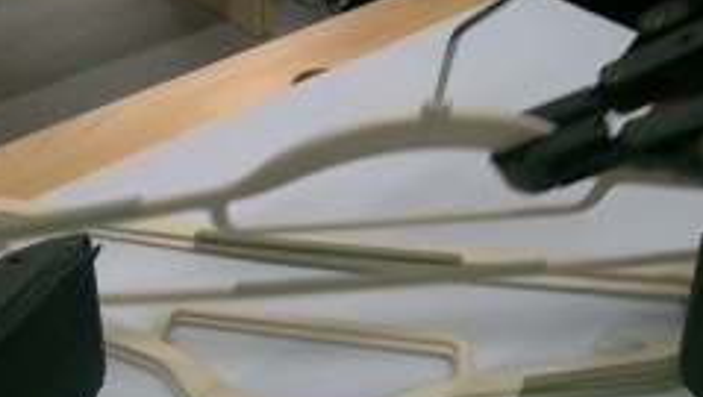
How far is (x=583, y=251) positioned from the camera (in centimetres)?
37.2

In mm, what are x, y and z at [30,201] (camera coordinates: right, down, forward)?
(-191, 2, 371)

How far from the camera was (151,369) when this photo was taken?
296 millimetres

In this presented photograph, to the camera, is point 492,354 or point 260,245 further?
point 260,245

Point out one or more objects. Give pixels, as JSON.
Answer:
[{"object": "flat hanger", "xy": [319, 380]}, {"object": "raised hanger", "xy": [363, 142]}]

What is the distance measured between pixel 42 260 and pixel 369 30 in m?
0.55

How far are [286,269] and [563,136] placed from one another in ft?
0.59

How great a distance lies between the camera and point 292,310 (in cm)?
33.0

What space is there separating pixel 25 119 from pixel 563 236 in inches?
55.61

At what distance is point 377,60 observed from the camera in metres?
0.52

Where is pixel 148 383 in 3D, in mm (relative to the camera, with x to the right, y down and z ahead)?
(-95, 87, 292)

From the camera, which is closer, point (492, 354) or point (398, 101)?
point (492, 354)

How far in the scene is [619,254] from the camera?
1.218 feet

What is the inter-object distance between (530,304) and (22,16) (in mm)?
1919

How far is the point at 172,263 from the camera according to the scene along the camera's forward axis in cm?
35.0

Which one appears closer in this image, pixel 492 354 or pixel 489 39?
pixel 492 354

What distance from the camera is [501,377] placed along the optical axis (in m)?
0.30

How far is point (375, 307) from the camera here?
333mm
